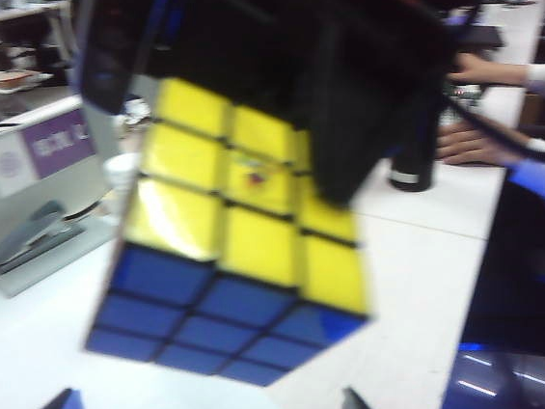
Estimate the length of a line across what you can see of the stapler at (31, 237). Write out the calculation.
Physical span ≈ 5.1 cm
Opposite edges: (23, 222), (40, 254)
Span in the image = √((40 - 23)² + (254 - 222)²) = 36 px
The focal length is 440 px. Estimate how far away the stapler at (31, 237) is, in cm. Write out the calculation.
Depth = focal length × physical span / span in the image = 440 × 5.1 / 36 = 62.3 cm
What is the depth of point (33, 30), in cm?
406.8
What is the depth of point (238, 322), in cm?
10.2
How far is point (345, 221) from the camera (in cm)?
11.0
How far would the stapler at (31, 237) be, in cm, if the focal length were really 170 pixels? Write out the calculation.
Depth = focal length × physical span / span in the image = 170 × 5.1 / 36 = 24.1 cm
